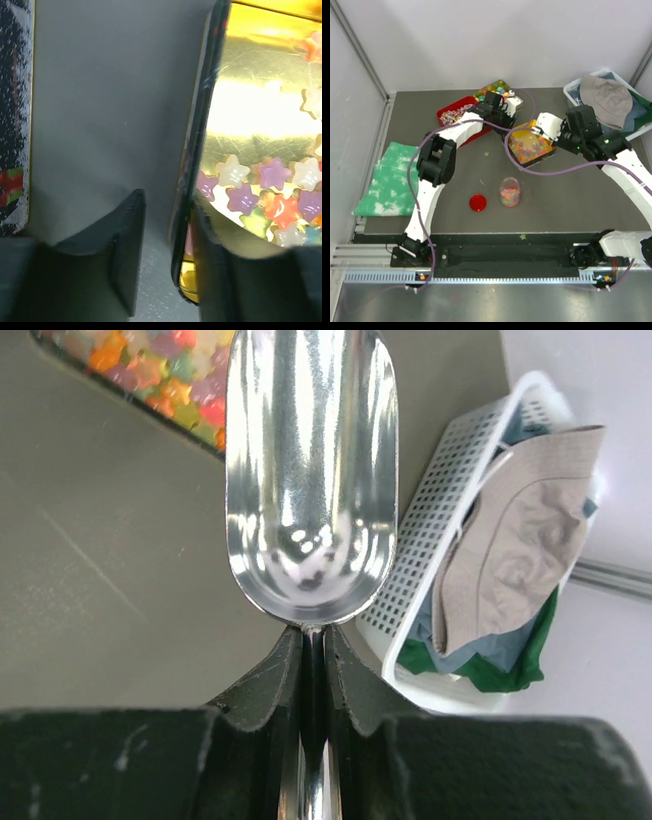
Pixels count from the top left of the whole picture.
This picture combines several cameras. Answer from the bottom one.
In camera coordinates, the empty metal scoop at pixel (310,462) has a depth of 4 in.
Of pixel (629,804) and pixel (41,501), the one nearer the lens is pixel (629,804).
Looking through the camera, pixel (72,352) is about 10 in away.
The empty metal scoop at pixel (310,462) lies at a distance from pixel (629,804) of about 4 in.
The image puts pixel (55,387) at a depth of 10 in.
